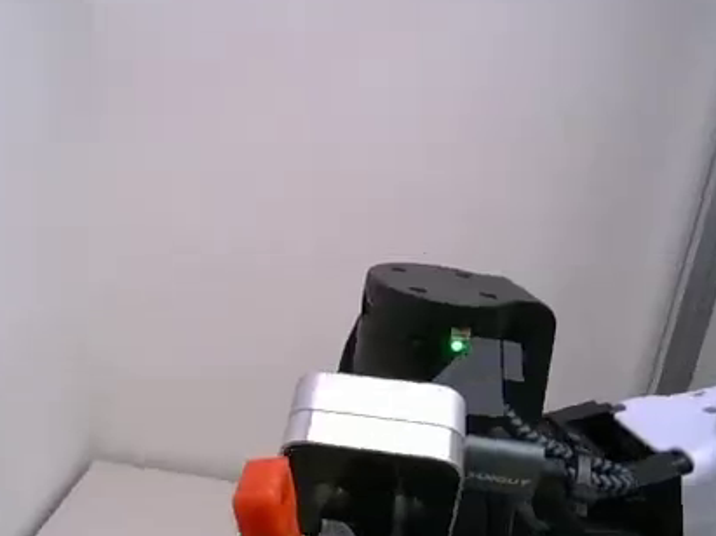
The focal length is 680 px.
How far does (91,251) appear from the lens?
926mm

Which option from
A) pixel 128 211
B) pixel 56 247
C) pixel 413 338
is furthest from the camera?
pixel 128 211

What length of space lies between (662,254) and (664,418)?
0.663 metres

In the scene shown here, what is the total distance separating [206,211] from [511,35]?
0.440 m

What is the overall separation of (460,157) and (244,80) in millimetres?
291

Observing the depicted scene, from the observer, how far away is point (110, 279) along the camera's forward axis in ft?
3.065

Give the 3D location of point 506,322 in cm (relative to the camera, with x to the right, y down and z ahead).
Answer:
(5.4, 2.0, 25.4)

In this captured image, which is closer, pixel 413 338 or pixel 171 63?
pixel 413 338

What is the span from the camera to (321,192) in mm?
902

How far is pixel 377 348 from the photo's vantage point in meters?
0.249

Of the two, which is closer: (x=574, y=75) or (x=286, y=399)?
(x=574, y=75)

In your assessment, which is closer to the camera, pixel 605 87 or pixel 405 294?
pixel 405 294

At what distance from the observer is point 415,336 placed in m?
0.243

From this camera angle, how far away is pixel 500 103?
0.873m

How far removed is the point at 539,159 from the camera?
889 mm

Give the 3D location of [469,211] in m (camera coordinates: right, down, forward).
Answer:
(0.143, -0.072, 0.906)

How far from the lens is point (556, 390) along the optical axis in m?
0.962

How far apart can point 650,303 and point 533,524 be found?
75.1 cm

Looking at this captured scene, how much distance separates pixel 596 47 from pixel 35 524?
3.018 ft

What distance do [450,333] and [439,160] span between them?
670 mm

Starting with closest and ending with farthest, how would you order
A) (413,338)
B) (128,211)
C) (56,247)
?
1. (413,338)
2. (56,247)
3. (128,211)

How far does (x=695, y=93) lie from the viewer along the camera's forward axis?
2.843ft

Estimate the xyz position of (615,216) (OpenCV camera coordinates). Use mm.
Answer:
(327, -64, 905)
